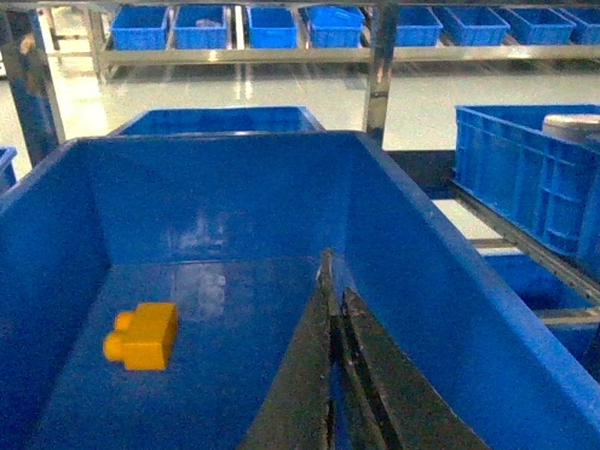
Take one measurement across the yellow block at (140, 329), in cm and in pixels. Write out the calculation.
Actual size ≈ 6.7 cm
Edge pixels: (140, 304), (140, 370)
Size in pixels = 370 − 304 = 66 px
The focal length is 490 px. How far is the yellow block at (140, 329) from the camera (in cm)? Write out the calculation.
Distance = focal length × actual size ÷ size in pixels = 490 × 6.7 ÷ 66 = 49.7 cm
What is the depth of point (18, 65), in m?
0.87
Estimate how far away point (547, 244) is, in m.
0.70
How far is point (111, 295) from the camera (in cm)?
56.7
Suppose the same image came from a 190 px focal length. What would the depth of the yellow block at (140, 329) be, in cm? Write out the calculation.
Distance = focal length × actual size ÷ size in pixels = 190 × 6.7 ÷ 66 = 19.3 cm
